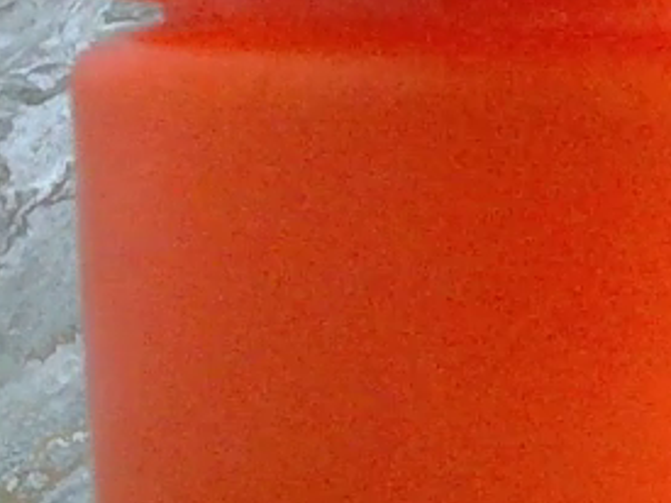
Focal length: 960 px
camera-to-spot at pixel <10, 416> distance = 0.330 m
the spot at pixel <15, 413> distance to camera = 0.331 m
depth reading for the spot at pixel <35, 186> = 0.381 m
